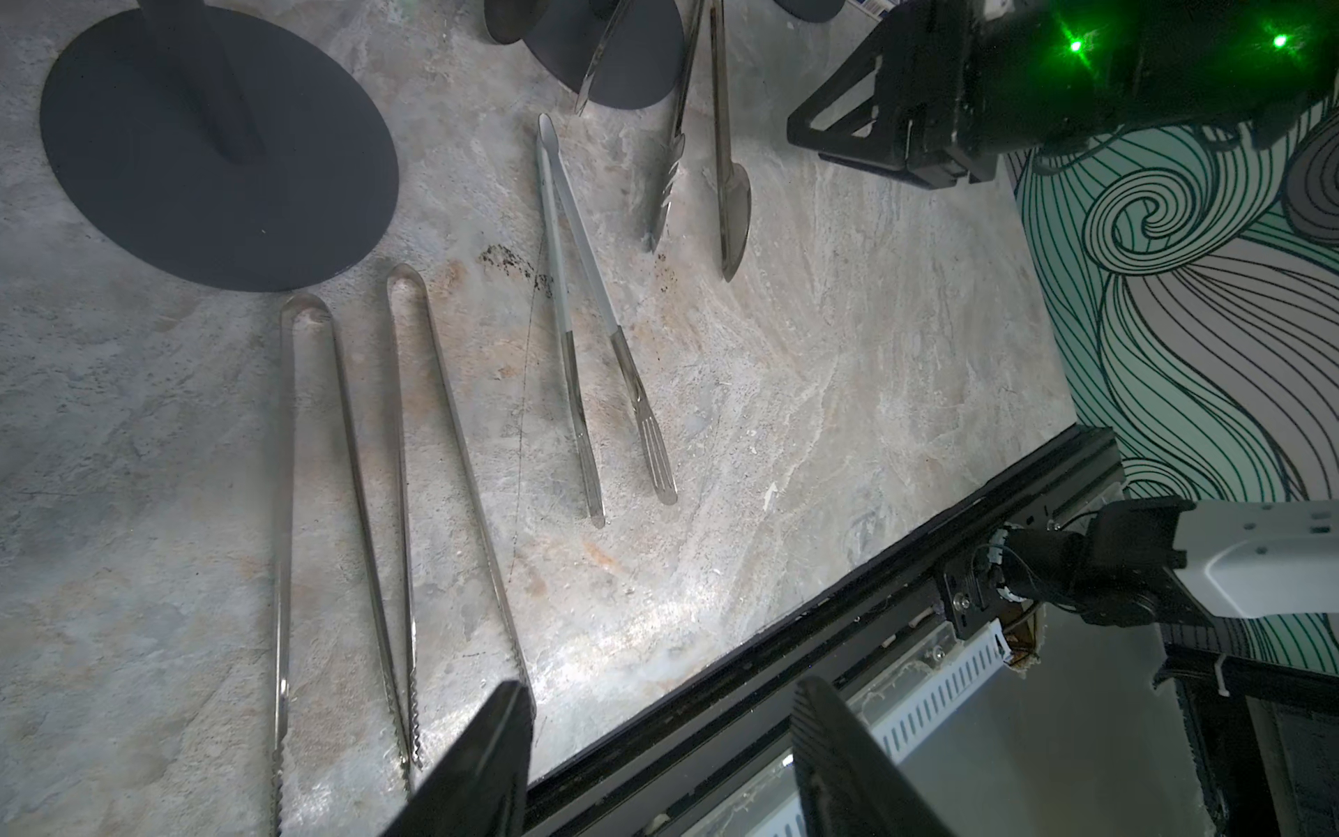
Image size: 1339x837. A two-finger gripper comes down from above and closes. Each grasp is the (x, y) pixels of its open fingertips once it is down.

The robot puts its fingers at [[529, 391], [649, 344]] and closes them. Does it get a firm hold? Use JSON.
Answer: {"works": true}

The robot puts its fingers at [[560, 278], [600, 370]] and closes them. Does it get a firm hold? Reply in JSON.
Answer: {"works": false, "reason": "slips"}

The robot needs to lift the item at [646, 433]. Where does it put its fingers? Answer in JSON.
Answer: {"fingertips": [[536, 335], [621, 314]]}

